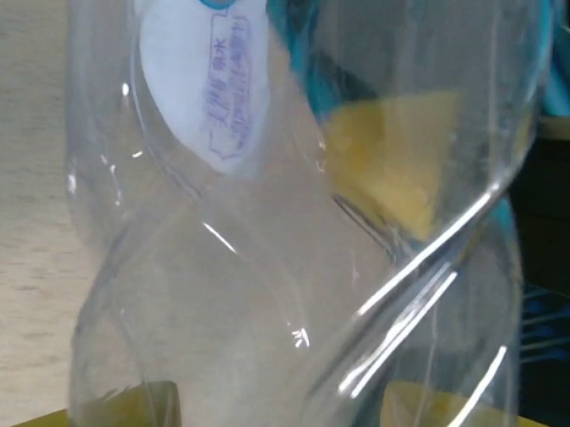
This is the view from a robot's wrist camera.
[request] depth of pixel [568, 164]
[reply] Maybe 16.1 centimeters.
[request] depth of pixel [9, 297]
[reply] Maybe 22.3 centimeters.
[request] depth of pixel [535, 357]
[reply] Maybe 60.7 centimeters.
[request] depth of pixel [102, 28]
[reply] Maybe 31.6 centimeters.
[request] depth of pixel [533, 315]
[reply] Maybe 59.7 centimeters.
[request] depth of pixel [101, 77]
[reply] Maybe 30.9 centimeters.
